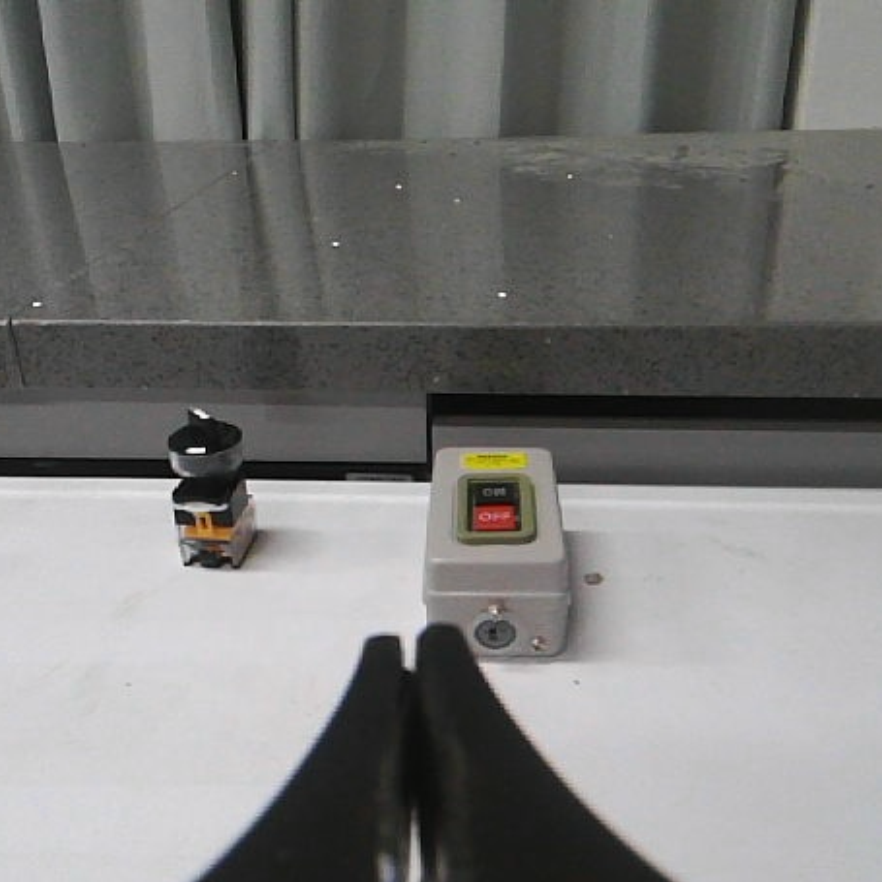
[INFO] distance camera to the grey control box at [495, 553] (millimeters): 381
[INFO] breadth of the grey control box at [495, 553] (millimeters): 55
